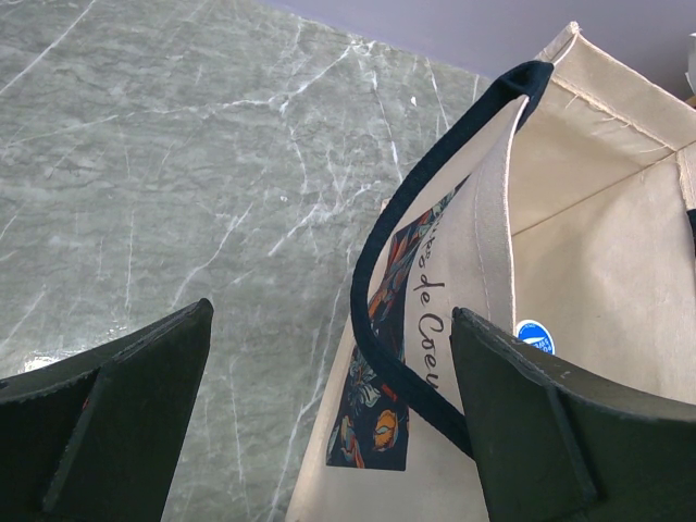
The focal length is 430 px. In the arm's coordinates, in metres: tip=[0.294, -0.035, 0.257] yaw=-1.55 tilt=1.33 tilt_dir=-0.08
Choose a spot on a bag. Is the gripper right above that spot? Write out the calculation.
Bag: at (539, 220)
Spot straight below the gripper: (227, 396)
Offset right in the picture ≈ 0.271 m
Offset up in the picture ≈ 0.175 m
Picture right, in the arm's axes = (cos(yaw), sin(yaw)) = (cos(-1.55), sin(-1.55)) = (0.021, -1.000)
Picture up, in the arm's axes = (-sin(yaw), cos(yaw)) = (1.000, 0.021)
Move = offset right · picture right + offset up · picture up = 0.271 · (0.021, -1.000) + 0.175 · (1.000, 0.021) = (0.181, -0.267) m
New position = tip + move = (0.294, -0.035) + (0.181, -0.267) = (0.475, -0.302) m
Distance to move = √(0.181² + (-0.267)²) = 0.323 m
Lined up (within 0.02 m)? 0.323 ≥ 0.02, so no
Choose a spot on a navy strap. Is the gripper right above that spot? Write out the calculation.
Navy strap: at (527, 81)
Spot straight below the gripper: (227, 396)
Offset right in the picture ≈ 0.106 m
Offset up in the picture ≈ 0.145 m
Picture right, in the arm's axes = (cos(yaw), sin(yaw)) = (cos(-1.55), sin(-1.55)) = (0.021, -1.000)
Picture up, in the arm's axes = (-sin(yaw), cos(yaw)) = (1.000, 0.021)
Move = offset right · picture right + offset up · picture up = 0.106 · (0.021, -1.000) + 0.145 · (1.000, 0.021) = (0.147, -0.103) m
New position = tip + move = (0.294, -0.035) + (0.147, -0.103) = (0.441, -0.138) m
Distance to move = √(0.147² + (-0.103)²) = 0.179 m
Lined up (within 0.02 m)? 0.179 ≥ 0.02, so no
